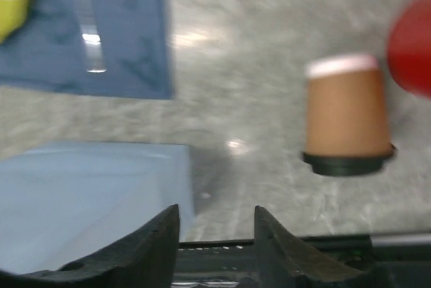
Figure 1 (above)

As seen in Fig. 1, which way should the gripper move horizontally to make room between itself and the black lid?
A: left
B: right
A: left
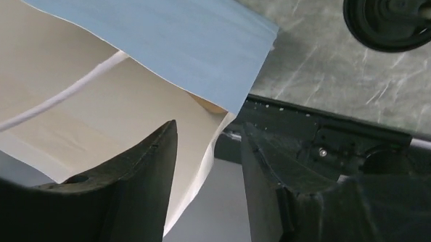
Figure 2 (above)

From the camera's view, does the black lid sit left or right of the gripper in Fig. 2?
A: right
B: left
A: right
